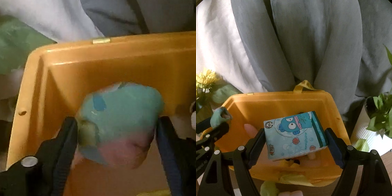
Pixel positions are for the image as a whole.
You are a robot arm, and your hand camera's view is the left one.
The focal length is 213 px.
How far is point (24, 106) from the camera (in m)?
0.15
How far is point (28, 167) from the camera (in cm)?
7.0
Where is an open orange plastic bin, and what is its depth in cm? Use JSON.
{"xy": [105, 68], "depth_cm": 23.6}
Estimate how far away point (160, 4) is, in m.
0.24
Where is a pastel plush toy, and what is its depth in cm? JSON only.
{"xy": [119, 126], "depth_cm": 10.5}
